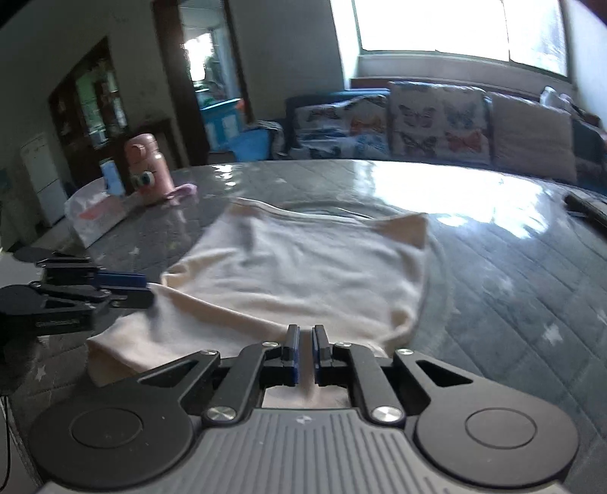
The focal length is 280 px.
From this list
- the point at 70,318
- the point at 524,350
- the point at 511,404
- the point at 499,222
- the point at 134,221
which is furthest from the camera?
the point at 134,221

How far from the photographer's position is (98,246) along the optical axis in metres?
0.446

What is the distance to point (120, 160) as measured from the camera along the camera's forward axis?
2.536 m

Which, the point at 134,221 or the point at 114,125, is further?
the point at 114,125

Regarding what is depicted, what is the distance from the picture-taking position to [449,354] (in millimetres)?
190

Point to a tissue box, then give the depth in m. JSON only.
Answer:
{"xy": [95, 217], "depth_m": 0.455}

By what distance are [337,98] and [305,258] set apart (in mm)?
1762

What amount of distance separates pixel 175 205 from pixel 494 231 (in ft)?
1.812

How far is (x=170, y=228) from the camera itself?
433mm

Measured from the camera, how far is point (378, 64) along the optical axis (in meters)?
1.962

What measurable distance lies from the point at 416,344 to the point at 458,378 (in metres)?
0.145

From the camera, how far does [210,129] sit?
9.856ft

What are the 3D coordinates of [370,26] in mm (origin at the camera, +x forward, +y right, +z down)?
(1864, 611, -2179)

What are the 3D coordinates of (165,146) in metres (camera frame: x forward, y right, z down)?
(2.549, -1.466, -1.236)

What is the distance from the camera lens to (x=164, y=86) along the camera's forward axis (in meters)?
2.125

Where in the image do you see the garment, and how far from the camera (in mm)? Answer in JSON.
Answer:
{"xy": [304, 274], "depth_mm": 293}

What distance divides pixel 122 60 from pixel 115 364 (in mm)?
3470

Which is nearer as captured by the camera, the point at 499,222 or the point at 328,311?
the point at 328,311

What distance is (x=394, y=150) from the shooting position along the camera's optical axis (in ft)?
5.169
